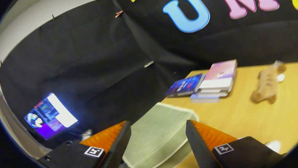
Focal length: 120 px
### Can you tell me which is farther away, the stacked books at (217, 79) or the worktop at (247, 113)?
The stacked books is the more distant one.

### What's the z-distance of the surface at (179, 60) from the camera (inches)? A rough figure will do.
42 inches or so.

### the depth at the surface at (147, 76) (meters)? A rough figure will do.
Looks like 1.18 meters.

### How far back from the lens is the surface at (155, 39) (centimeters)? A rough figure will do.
Around 107 centimeters.

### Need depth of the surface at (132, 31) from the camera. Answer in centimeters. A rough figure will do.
Around 112 centimeters.

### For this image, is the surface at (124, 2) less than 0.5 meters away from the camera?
no

